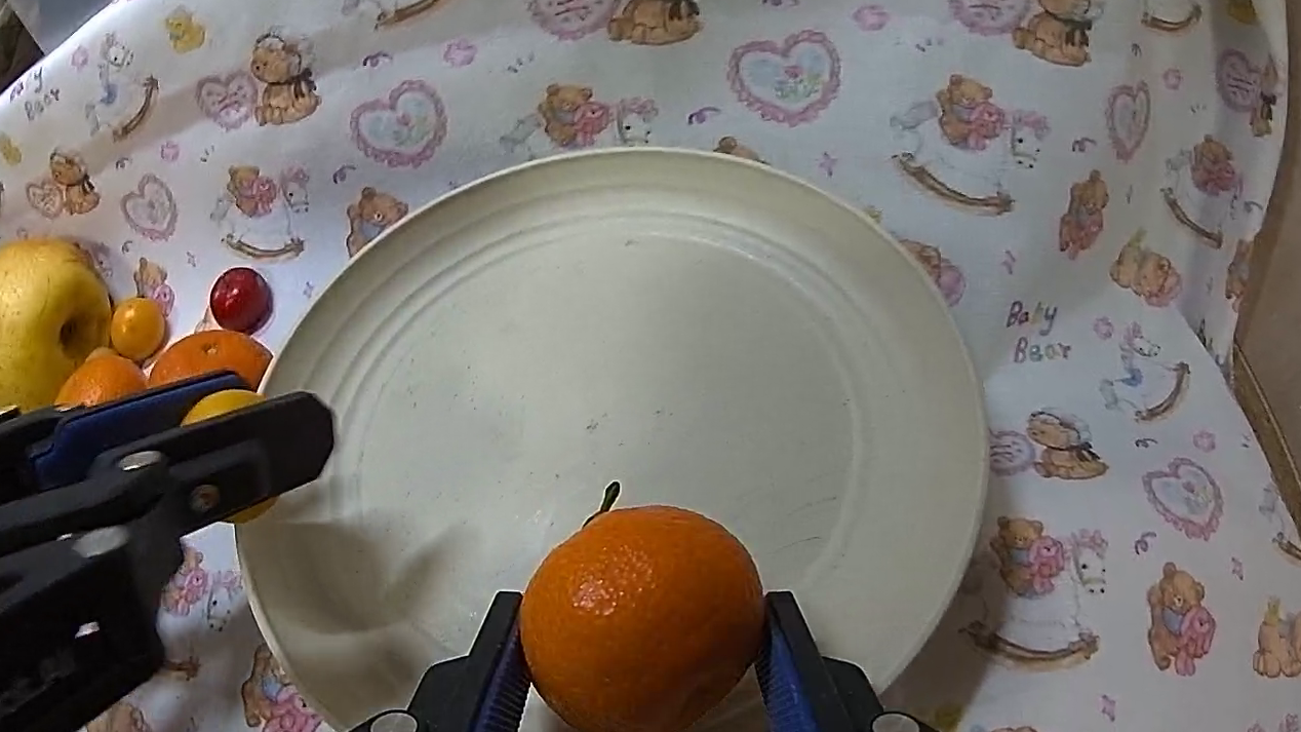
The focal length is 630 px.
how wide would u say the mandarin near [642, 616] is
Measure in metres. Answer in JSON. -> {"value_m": 0.043}
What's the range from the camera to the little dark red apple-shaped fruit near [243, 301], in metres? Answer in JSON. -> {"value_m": 0.208}
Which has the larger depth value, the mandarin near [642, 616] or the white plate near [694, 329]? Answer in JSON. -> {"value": "white plate"}
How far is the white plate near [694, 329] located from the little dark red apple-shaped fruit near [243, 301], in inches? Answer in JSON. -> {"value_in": 7.0}
